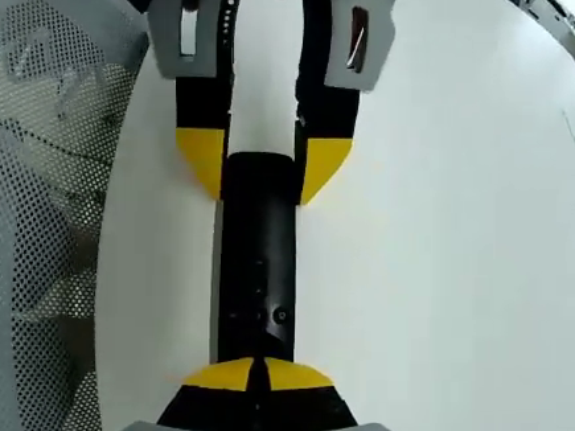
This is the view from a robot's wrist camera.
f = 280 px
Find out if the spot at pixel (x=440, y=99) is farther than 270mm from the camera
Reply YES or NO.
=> NO
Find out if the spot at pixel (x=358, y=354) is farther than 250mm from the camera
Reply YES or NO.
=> NO
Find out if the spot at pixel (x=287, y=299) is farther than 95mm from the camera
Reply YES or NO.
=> YES
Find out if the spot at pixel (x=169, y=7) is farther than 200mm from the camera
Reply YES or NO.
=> NO
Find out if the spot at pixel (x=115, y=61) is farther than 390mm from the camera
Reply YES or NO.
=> NO
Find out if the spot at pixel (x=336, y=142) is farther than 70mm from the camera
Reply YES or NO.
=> YES
